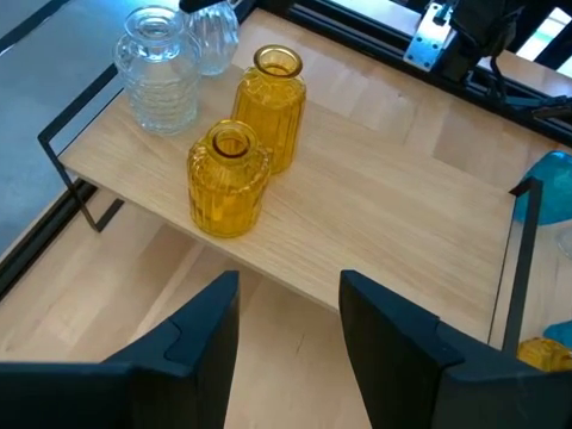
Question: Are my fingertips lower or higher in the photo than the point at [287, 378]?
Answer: In the photo, the fingertips appear higher than the point at [287, 378].

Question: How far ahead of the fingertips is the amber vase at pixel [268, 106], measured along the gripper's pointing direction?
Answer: Around 20.8 cm to go.

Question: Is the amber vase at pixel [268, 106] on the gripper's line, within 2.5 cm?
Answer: No.

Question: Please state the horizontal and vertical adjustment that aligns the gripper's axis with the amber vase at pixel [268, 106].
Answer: The gripper should go 0.1 cm right and 3.6 cm up.

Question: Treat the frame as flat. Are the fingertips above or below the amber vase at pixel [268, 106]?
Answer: The fingertips appear below the amber vase at pixel [268, 106] in the frame.

